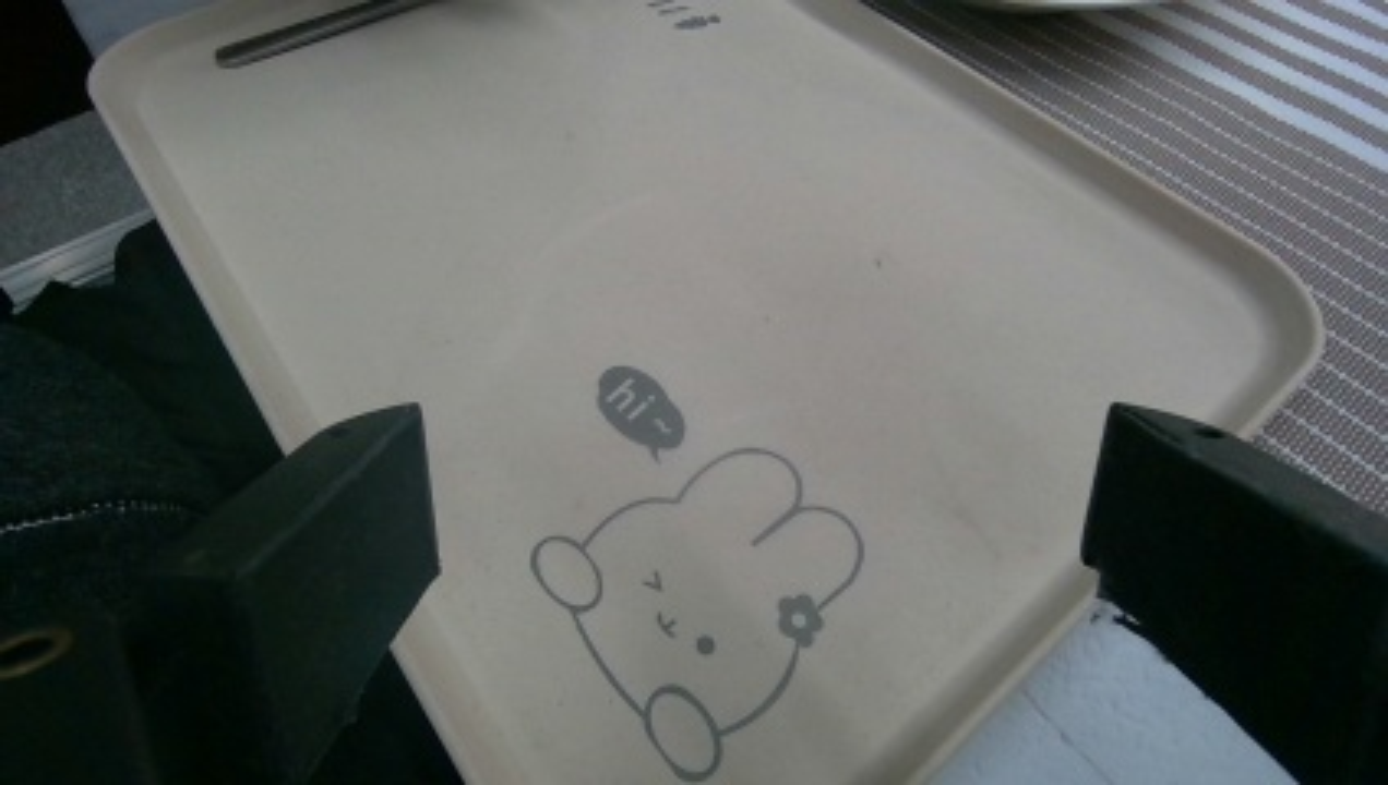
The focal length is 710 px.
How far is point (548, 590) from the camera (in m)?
0.178
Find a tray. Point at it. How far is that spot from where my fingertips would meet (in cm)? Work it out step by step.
Where the fingertips would meet: at (749, 433), depth ≈ 11.2 cm
Tray: at (764, 296), depth ≈ 22.7 cm
Ahead = object depth − fingertip depth = 22.7 − 11.2 = 11.5 cm
Right of the fingertips ≈ 1.4 cm
Down from the fingertips ≈ -3.7 cm
Distance = √(ahead² + right² + down²) = √(11.5² + 1.4² + (-3.7)²) = 12.2 cm
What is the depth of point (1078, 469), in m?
0.195
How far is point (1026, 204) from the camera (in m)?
0.246
